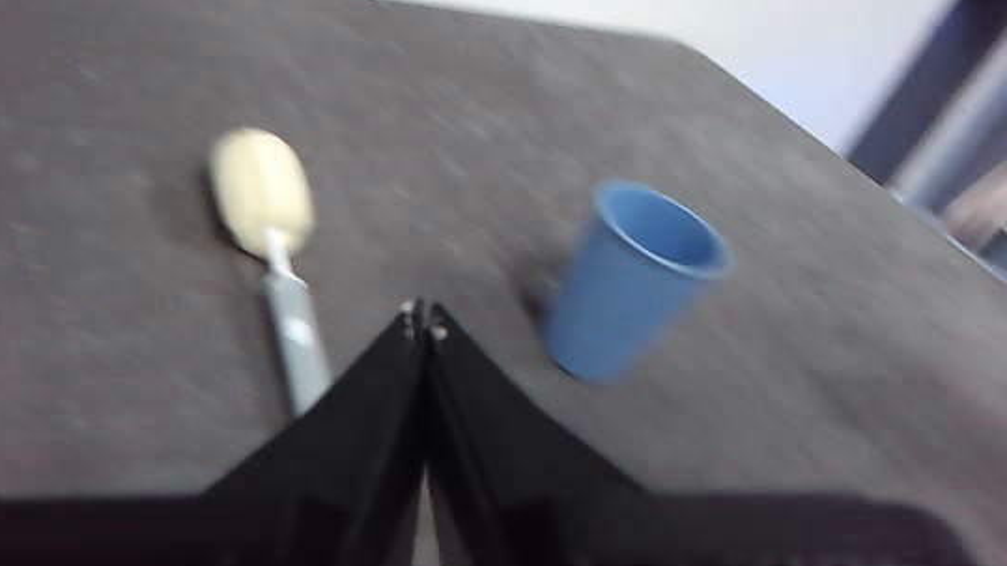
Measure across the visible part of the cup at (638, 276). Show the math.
Physical span ≈ 12.4 cm
Endpoints: (587, 379), (676, 202)
Apparent span = √((676 - 587)² + (379 - 202)²) = 198 px
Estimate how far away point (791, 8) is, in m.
1.27
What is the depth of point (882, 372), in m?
0.67
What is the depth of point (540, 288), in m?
0.60
